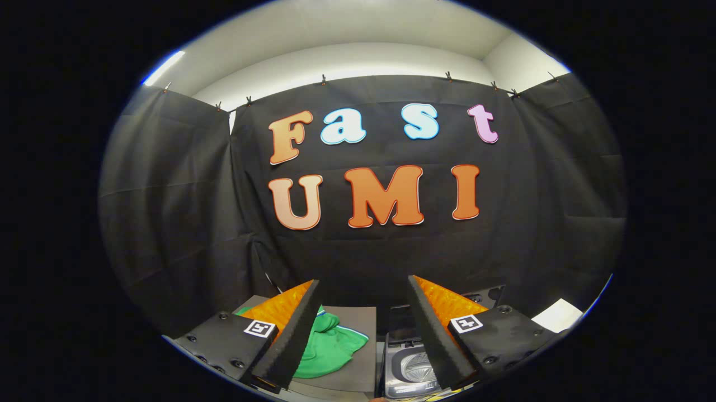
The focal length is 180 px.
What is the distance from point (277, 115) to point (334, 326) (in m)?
1.22

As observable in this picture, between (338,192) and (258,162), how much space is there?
0.55m

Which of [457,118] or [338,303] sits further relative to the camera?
[338,303]

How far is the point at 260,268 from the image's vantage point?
93.7 cm

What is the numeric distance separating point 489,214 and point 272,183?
3.956 ft

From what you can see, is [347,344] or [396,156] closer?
[347,344]

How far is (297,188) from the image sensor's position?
91.7 centimetres

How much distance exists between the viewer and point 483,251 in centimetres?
83.3

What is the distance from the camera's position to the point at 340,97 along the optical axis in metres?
0.87

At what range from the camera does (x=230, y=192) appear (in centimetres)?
87.0

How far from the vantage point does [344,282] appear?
966 millimetres

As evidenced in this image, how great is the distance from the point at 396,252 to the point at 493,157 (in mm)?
826

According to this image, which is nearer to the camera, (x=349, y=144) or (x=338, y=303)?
(x=349, y=144)

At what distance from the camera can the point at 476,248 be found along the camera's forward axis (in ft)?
2.74

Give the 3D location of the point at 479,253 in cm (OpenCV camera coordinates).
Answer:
(64.7, 28.3, 83.6)

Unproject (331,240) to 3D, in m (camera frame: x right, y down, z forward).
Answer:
(-0.161, 0.193, 0.931)

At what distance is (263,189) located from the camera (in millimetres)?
950

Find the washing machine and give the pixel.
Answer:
[411,368]
